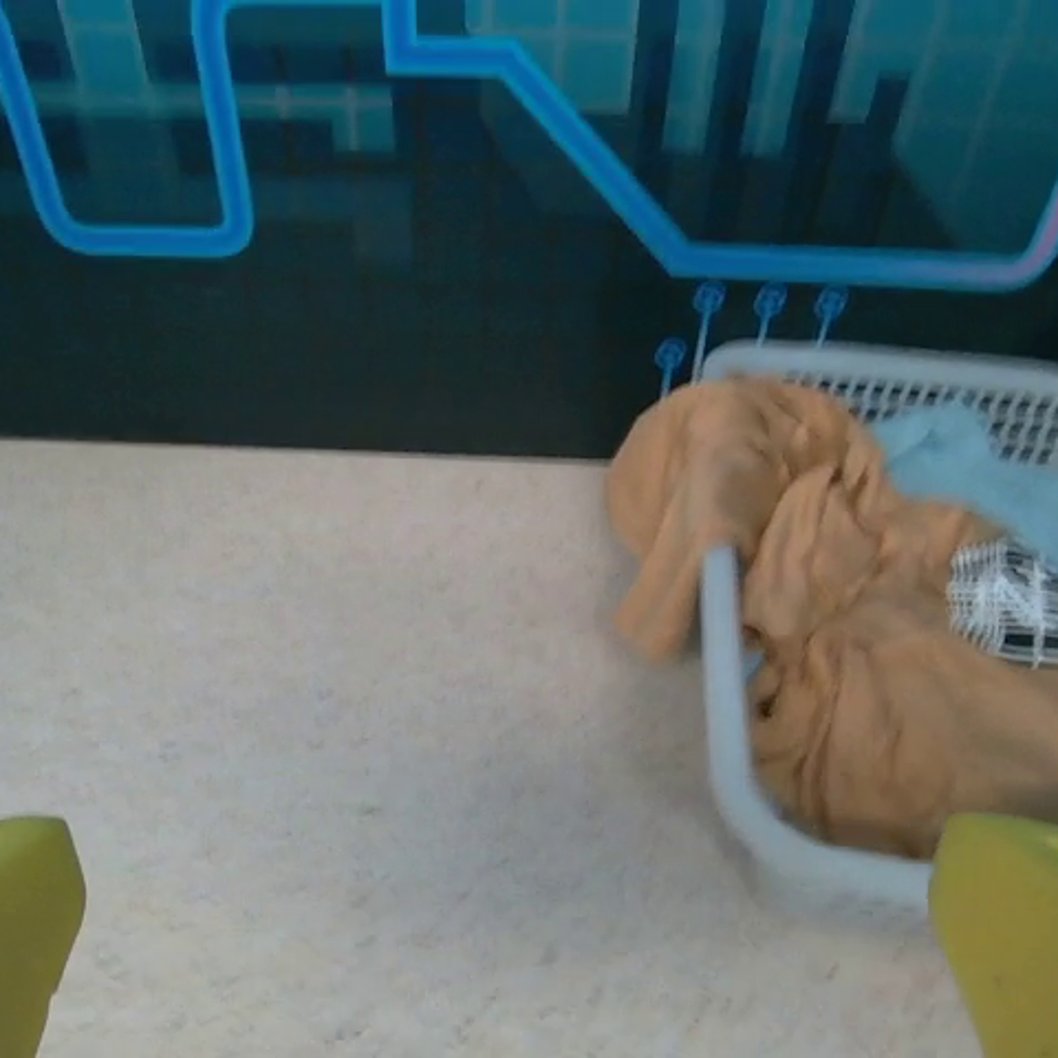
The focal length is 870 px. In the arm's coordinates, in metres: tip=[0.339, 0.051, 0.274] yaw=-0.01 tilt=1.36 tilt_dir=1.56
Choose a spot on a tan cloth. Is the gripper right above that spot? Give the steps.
Tan cloth: at (891, 728)
Going straight down, the gripper lands: below the image
Gap right in the image ≈ 0.172 m
Gap up in the image ≈ 0.189 m
Image right, in the arm's axes = (cos(yaw), sin(yaw)) = (cos(-0.01), sin(-0.01)) = (1.000, -0.010)
Image up, in the arm's axes = (-sin(yaw), cos(yaw)) = (0.010, 1.000)
Move = gap right × image right + gap up × image up = 0.172 × (1.000, -0.010) + 0.189 × (0.010, 1.000) = (0.174, 0.187) m
Target = tip + move = (0.339, 0.051) + (0.174, 0.187) = (0.513, 0.238) m
Distance to move = √(0.174² + 0.187²) = 0.255 m
Lined up (within 0.02 m)? 0.255 ≥ 0.02, so no
